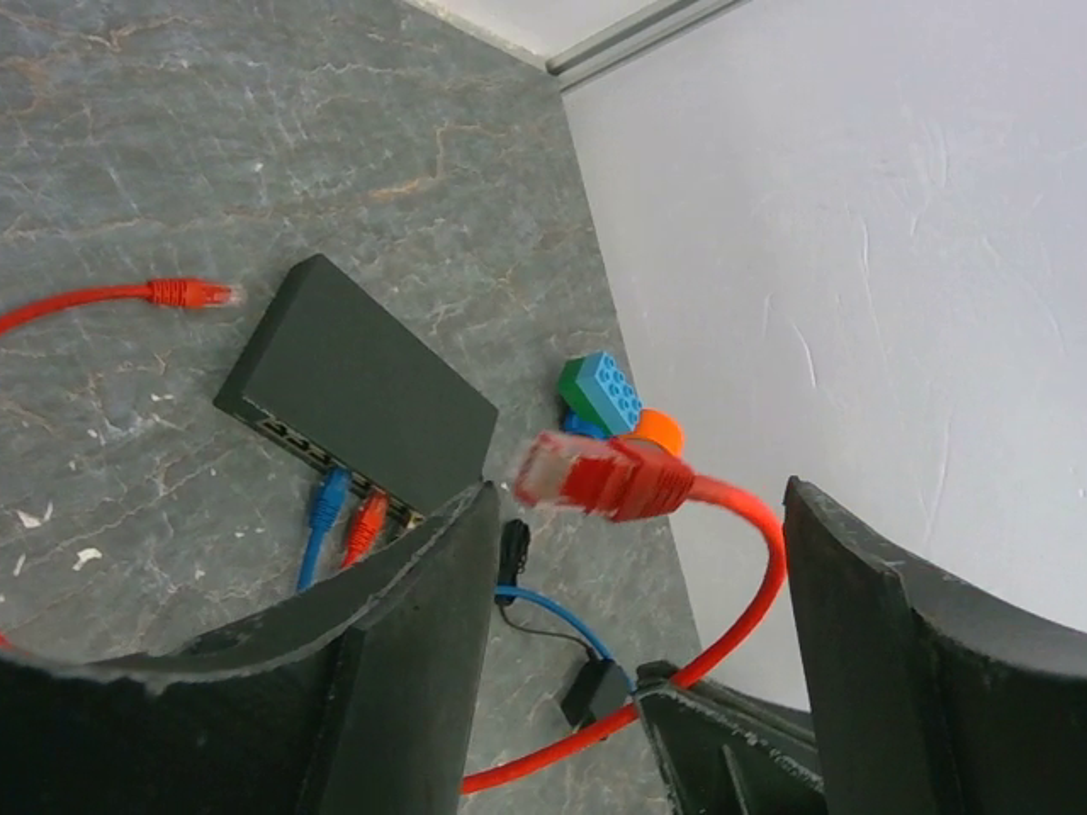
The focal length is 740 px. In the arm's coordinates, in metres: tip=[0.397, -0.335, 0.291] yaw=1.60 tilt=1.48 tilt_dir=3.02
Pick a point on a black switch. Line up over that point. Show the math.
Black switch: pixel (362, 382)
Where the gripper would land: (642, 501)
Error right in the picture ~ 0.098 m, after correcting for the viewing angle (in raw pixels, the point is left of the landing spot)
Error up in the picture ~ 0.161 m
Picture right, in the arm's axes = (cos(yaw), sin(yaw)) = (cos(1.60), sin(1.60)) = (-0.029, 1.000)
Picture up, in the arm's axes = (-sin(yaw), cos(yaw)) = (-1.000, -0.029)
Move = error right * picture right + error up * picture up = 0.098 * (-0.029, 1.000) + 0.161 * (-1.000, -0.029) = (-0.164, 0.093) m
Target = tip + move = (0.397, -0.335) + (-0.164, 0.093) = (0.233, -0.242) m
Length of the move = sqrt((-0.164)**2 + 0.093**2) = 0.189 m
Lined up before the move (within 0.02 m)? 0.189 >= 0.02, so no
